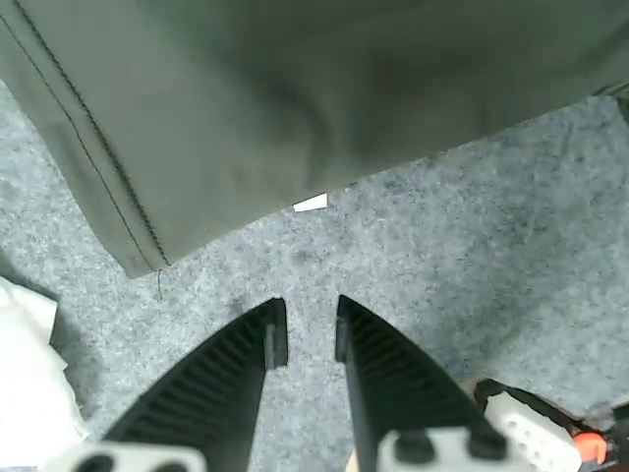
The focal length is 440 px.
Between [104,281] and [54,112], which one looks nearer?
[54,112]

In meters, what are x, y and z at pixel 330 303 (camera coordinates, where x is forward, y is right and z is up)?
(0.207, 0.008, -0.031)

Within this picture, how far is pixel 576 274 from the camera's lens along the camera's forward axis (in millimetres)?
205

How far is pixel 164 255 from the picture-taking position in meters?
0.20

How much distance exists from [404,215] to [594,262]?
0.09 m

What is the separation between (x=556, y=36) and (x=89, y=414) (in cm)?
27.2

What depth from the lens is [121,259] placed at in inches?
7.71

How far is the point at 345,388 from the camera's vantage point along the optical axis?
22.6 cm

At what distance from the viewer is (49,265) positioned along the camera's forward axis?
0.644ft

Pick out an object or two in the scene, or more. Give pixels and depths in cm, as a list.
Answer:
- small white scrap (312, 204): 18.7 cm

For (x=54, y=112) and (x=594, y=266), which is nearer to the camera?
(x=54, y=112)

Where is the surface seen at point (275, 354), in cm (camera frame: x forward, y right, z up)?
(12.1, -1.0, -3.2)

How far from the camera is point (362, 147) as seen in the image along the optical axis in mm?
177

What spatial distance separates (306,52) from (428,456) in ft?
0.46

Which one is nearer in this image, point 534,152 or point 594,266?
point 534,152

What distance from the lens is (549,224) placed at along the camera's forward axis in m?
0.19

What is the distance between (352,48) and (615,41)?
0.321ft

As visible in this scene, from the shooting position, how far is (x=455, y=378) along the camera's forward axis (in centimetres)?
22.6
